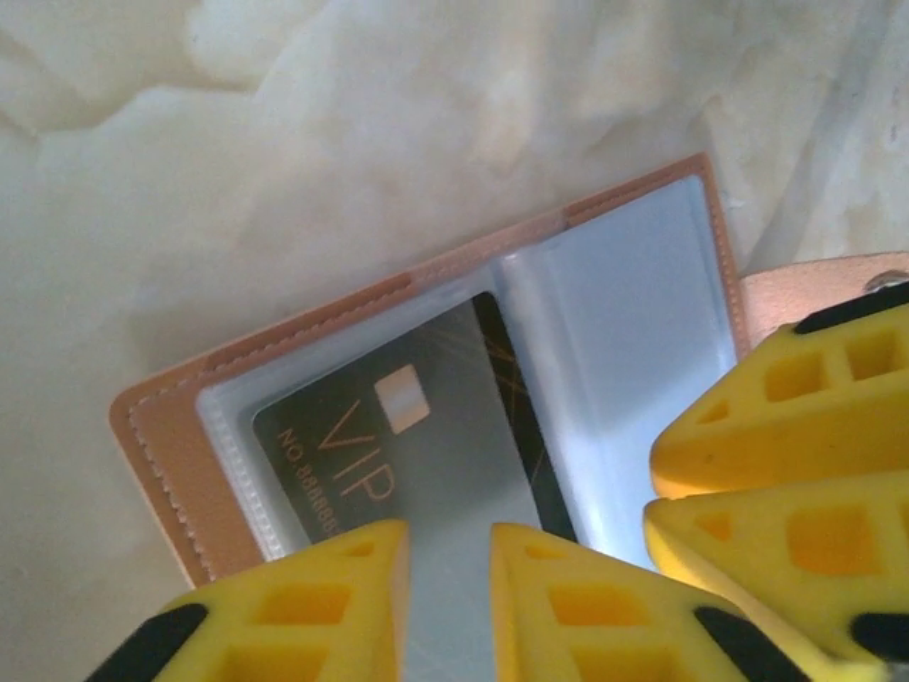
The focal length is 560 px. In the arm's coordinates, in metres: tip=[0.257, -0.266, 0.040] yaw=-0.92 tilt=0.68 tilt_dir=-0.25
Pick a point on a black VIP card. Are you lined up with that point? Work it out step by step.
Black VIP card: pixel (421, 434)
Spot straight below the gripper: (405, 520)
Gap right in the picture: about 0.004 m
Gap up in the picture: about 0.016 m
Picture right, in the arm's axes = (cos(yaw), sin(yaw)) = (cos(-0.92), sin(-0.92)) = (0.606, -0.796)
Picture up, in the arm's axes = (-sin(yaw), cos(yaw)) = (0.796, 0.606)
Move = gap right * picture right + gap up * picture up = 0.004 * (0.606, -0.796) + 0.016 * (0.796, 0.606) = (0.015, 0.007) m
Goal = tip + move = (0.257, -0.266) + (0.015, 0.007) = (0.272, -0.259) m
Distance to move = sqrt(0.015^2 + 0.007^2) = 0.017 m
Lined up (within 0.02 m)? 0.017 < 0.02, so yes
